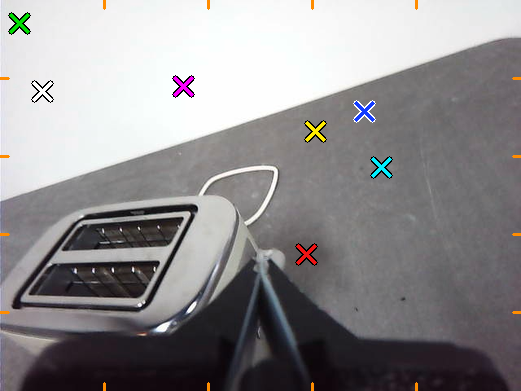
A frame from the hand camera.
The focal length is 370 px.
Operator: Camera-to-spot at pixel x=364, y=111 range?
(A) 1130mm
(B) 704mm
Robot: B
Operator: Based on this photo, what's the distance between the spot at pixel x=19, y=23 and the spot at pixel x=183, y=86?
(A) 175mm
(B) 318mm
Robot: B
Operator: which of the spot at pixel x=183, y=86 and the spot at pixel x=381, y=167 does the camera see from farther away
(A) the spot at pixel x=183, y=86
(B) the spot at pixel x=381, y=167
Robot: A
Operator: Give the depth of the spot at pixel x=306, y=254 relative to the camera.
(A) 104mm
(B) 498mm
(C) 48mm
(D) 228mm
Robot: B
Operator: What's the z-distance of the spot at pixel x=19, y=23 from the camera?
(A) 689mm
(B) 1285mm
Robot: A
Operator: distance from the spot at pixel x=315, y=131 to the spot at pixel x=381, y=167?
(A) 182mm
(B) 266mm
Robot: A
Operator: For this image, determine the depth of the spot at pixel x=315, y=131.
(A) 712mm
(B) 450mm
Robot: A
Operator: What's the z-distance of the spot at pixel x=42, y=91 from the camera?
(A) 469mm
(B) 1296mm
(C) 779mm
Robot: C
